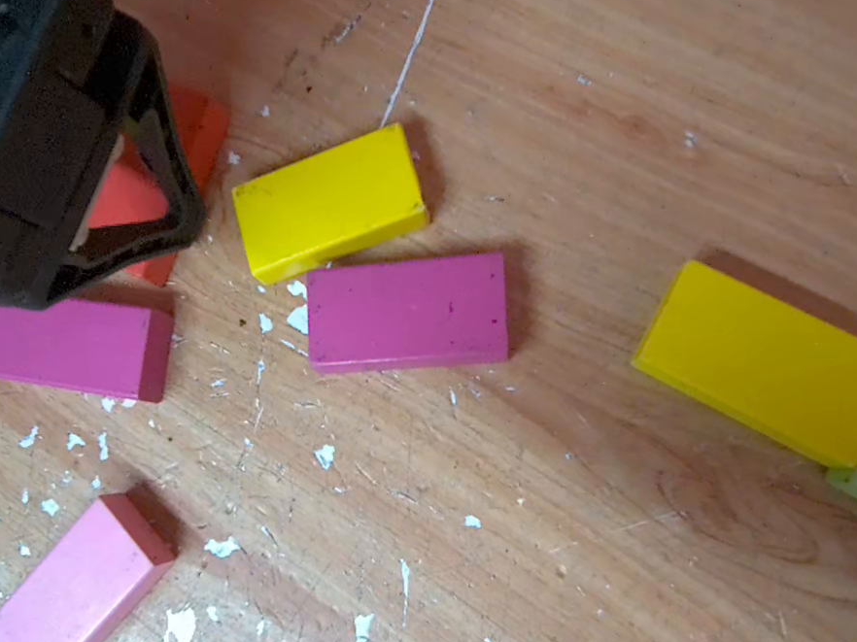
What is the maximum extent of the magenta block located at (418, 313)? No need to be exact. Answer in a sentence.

My estimate is 6 centimetres.

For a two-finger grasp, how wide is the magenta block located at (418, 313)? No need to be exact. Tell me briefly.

The magenta block located at (418, 313): about 3 centimetres.

